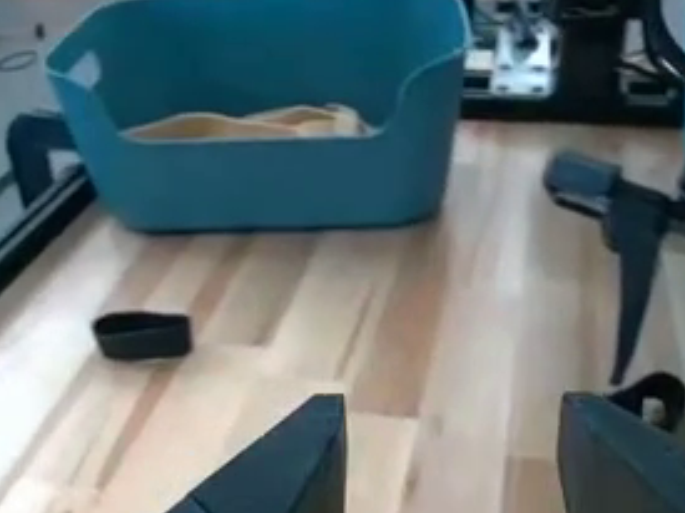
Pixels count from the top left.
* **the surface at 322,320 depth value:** 470 millimetres
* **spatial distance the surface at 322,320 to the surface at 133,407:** 117 millimetres
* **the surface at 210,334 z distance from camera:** 465 millimetres
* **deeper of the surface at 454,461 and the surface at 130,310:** the surface at 130,310
